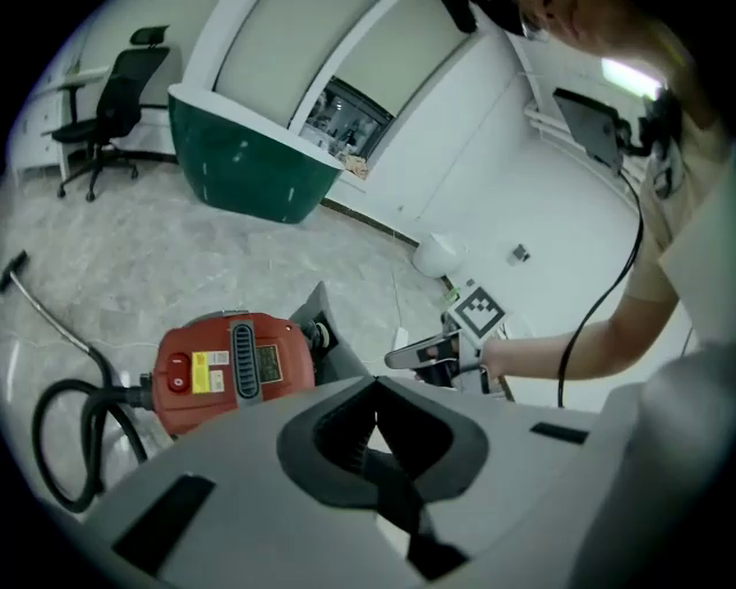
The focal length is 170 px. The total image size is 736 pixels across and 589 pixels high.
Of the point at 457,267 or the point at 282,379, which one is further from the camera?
the point at 457,267

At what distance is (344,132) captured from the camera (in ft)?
4.379

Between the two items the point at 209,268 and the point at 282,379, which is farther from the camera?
the point at 209,268

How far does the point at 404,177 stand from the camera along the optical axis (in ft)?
5.578

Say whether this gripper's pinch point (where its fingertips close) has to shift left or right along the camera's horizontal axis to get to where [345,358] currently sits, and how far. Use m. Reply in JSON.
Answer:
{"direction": "left", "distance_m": 0.066}

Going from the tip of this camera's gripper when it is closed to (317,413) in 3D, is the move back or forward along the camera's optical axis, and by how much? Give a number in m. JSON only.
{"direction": "back", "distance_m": 0.040}

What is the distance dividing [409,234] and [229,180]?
2162mm

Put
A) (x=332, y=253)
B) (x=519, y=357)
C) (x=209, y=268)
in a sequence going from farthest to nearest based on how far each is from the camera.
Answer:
(x=332, y=253)
(x=209, y=268)
(x=519, y=357)

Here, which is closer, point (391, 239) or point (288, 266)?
point (288, 266)

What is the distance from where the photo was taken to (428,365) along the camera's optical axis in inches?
9.54

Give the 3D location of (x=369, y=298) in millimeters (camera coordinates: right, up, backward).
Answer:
(-14, -32, -1204)

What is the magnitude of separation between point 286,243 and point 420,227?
1.888 m

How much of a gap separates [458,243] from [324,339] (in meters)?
2.232

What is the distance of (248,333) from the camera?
0.719 ft

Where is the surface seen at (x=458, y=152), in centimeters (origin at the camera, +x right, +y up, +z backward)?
(98.5, 161.7, -154.3)

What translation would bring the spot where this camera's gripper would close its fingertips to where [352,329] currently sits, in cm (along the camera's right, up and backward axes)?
(-11.5, -14.5, -84.0)

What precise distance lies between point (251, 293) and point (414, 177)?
1956 millimetres

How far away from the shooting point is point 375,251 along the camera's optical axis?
1.719 meters

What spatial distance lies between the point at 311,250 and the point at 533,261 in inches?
90.34

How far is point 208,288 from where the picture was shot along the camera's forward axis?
1.943 feet

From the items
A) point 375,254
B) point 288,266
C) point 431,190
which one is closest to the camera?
point 288,266

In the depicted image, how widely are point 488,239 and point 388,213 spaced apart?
1334 millimetres

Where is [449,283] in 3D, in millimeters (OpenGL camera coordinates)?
(1107, 149, -2375)

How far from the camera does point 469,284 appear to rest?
2015mm

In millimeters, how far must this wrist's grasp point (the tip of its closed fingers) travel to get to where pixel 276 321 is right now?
258

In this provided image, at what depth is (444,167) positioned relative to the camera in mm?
1676

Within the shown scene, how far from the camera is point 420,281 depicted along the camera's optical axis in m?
1.919
